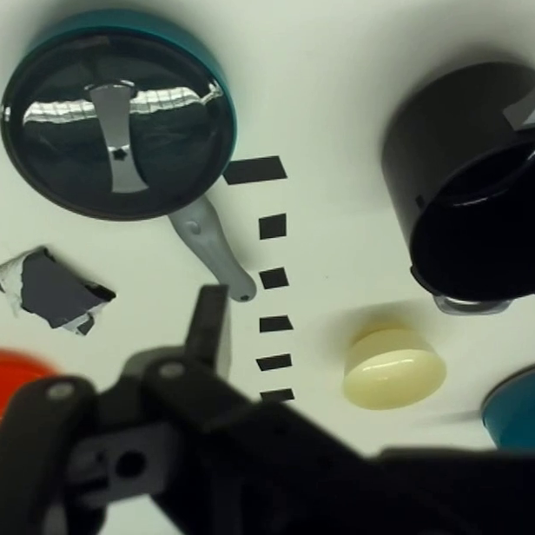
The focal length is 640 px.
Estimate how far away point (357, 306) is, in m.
0.485
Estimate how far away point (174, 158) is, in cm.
33.3
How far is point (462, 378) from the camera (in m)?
0.561
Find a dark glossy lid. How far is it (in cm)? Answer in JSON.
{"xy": [116, 103], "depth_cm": 30.6}
